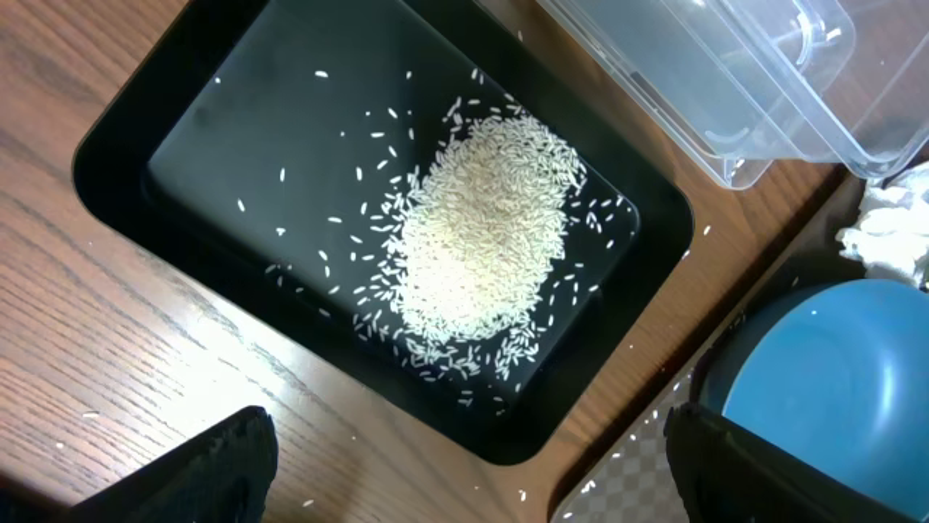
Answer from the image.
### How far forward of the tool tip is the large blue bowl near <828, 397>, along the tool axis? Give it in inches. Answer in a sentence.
The approach depth from the fingertips to the large blue bowl near <828, 397> is about 7.9 in.

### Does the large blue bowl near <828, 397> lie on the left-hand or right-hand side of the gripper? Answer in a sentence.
To bring the tool in line with the large blue bowl near <828, 397>, nudge it right.

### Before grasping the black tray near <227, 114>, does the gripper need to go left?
Yes.

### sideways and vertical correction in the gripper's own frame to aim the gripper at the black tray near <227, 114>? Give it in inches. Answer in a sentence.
It's 4.9 in left and 1.4 in up in the gripper's frame.

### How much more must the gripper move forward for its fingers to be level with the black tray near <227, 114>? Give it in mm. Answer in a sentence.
Projected onto the approach axis, the distance from the fingertips to the black tray near <227, 114> comes to 183 mm.

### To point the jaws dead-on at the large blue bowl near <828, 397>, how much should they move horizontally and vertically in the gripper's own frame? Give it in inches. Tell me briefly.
Move the gripper 10.6 in right and 6.8 in down.

